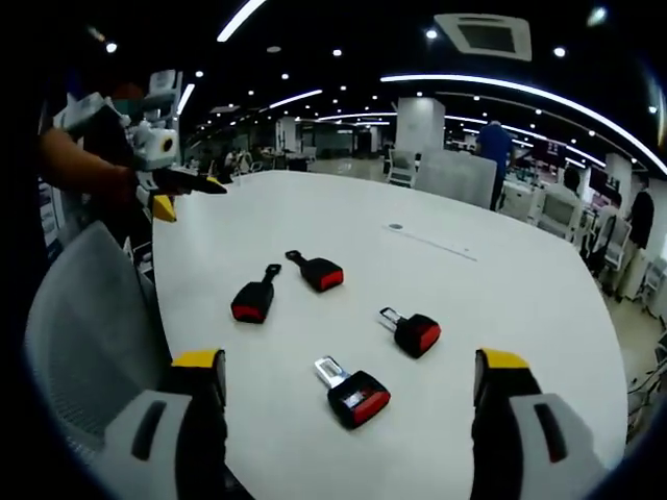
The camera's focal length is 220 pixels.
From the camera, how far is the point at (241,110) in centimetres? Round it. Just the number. 527
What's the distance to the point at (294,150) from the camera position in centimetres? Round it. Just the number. 590
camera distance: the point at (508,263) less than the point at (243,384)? no
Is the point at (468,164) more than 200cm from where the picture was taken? no
